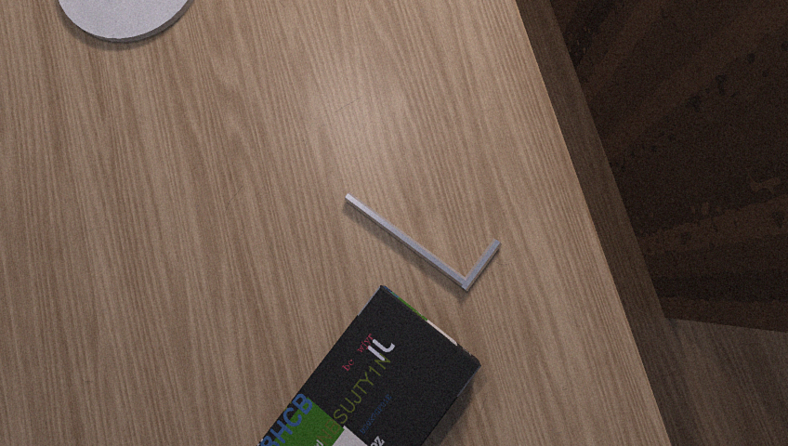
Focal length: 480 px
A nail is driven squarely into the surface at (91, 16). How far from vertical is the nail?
About 0 degrees

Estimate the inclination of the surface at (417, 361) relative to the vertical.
About 90 degrees

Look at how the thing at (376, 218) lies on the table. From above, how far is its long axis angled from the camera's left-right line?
About 37 degrees

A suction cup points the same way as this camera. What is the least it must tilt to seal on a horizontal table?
About 10 degrees

